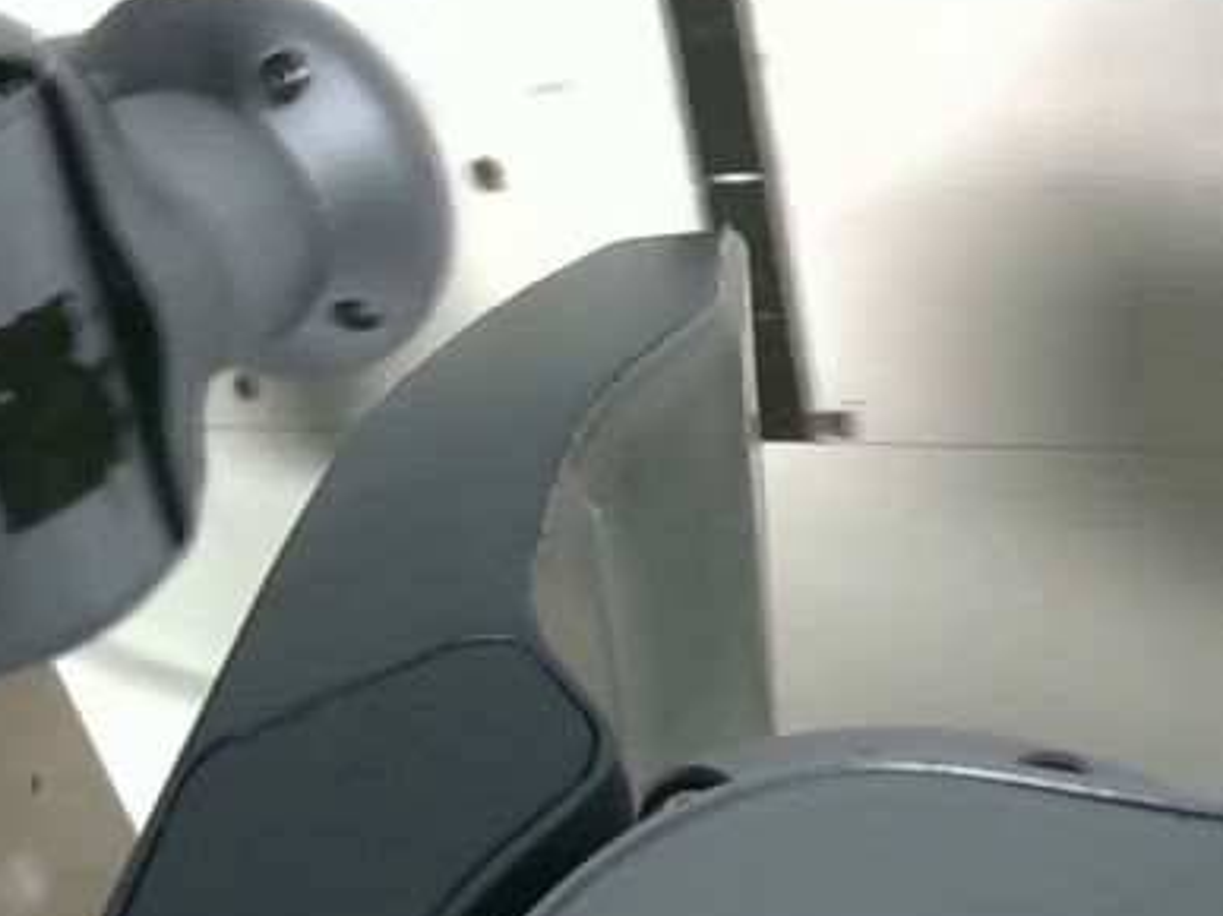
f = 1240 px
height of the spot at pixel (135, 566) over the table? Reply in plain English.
Its height is 10.2cm.
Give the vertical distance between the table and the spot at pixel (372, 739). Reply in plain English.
It's 21.0cm up.
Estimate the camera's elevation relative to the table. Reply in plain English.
The camera is at 25.3cm.
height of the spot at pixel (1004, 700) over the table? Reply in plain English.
It's 0.0cm up.
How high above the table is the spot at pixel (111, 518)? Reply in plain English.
Its height is 10.3cm.
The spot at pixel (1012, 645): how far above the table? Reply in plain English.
Its height is 0.0cm.
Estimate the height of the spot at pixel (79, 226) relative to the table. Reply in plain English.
It's 8.7cm up.
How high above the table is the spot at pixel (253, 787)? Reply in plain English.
It's 21.4cm up.
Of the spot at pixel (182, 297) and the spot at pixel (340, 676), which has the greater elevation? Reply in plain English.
The spot at pixel (340, 676) is higher.
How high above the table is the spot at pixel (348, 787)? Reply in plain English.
Its height is 21.3cm.
